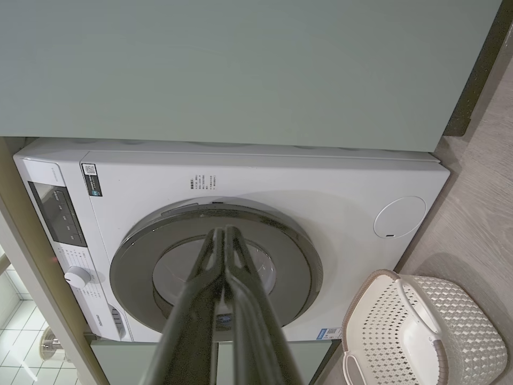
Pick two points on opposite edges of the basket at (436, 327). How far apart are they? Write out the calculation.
True size ≈ 30.3 cm
Edges: (342, 327), (495, 327)
Apparent size = 495 - 342 = 153 px
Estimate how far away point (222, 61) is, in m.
0.375
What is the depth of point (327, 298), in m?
0.687
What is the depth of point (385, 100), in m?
0.417
